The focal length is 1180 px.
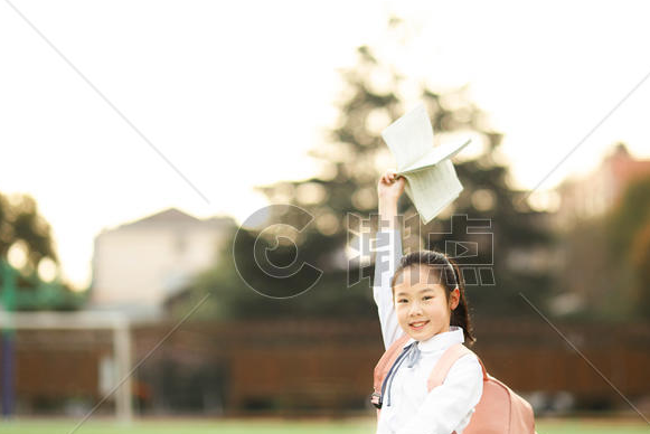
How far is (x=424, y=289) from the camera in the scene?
4.09 meters

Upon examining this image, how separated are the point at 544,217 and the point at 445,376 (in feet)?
100

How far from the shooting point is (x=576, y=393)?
28.9 meters

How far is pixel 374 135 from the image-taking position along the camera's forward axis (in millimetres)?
32554

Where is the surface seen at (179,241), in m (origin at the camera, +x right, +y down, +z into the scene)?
(-7.79, 1.29, 63.29)

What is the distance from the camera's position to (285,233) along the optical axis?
105 feet

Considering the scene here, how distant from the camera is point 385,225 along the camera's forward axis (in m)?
4.59

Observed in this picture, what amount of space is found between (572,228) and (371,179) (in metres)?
25.8

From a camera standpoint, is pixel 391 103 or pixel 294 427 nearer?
pixel 294 427

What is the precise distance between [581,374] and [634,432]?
9.63 metres

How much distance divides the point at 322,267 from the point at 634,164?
2525 centimetres

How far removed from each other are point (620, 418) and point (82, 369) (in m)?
12.9

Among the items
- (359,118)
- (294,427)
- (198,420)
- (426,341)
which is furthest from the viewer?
(359,118)

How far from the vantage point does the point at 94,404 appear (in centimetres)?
2937

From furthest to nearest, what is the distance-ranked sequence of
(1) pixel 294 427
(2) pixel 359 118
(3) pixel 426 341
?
(2) pixel 359 118 > (1) pixel 294 427 > (3) pixel 426 341

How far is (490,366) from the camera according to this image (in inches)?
1087

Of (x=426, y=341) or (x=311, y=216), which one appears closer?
(x=426, y=341)

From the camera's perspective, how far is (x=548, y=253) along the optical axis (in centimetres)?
3679

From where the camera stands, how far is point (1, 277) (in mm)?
42354

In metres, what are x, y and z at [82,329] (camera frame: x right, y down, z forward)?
(-6.20, 2.88, 30.19)

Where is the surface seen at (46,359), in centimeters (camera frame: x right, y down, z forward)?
(-683, 350, 2898)

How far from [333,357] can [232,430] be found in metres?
9.28
